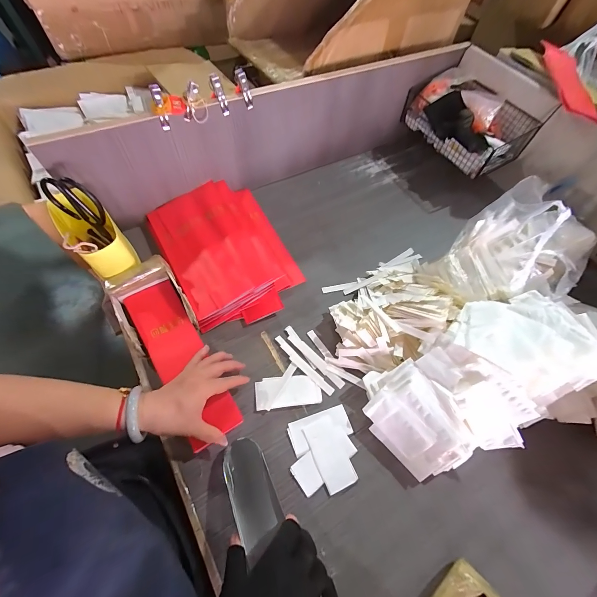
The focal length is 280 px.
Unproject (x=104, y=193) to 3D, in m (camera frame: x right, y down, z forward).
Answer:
(-0.354, -0.192, 0.503)

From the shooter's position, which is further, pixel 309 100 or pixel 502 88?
pixel 502 88

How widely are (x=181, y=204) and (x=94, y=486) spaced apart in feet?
1.59

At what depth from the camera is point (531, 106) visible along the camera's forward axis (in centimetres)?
60.3

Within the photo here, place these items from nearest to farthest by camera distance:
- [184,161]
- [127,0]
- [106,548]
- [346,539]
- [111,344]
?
1. [106,548]
2. [346,539]
3. [184,161]
4. [127,0]
5. [111,344]

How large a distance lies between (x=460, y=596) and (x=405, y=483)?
11.7 centimetres

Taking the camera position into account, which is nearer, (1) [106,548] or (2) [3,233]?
(1) [106,548]

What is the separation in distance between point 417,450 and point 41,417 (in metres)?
0.47

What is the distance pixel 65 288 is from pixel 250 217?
113.5 cm

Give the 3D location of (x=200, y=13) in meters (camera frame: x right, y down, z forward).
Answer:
(-0.299, -0.871, 0.843)

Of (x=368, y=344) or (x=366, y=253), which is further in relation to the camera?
(x=366, y=253)

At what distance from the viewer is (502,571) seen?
0.37m

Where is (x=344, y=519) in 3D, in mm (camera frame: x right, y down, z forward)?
(63, 304, 380)

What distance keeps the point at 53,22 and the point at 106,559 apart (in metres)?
1.29

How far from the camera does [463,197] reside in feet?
2.21

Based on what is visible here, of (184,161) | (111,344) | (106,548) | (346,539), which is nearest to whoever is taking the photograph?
(106,548)

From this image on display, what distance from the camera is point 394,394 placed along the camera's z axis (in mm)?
406

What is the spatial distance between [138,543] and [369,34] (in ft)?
2.94

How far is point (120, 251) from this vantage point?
441 millimetres

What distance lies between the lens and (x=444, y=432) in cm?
37.6

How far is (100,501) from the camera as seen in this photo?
235 millimetres

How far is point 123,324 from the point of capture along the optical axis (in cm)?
43.2

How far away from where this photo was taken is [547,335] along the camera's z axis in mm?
382
